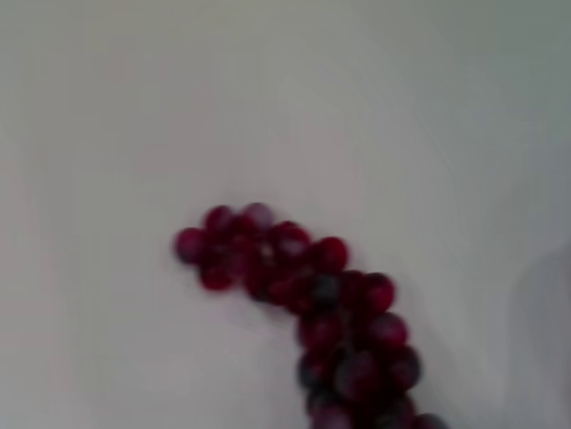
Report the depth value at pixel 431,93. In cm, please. About 31.2 cm
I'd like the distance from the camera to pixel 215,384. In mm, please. About 256 mm
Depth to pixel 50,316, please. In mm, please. About 270 mm
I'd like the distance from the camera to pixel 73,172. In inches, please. About 11.8 in
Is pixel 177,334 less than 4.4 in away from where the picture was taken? No
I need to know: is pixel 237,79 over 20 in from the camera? No
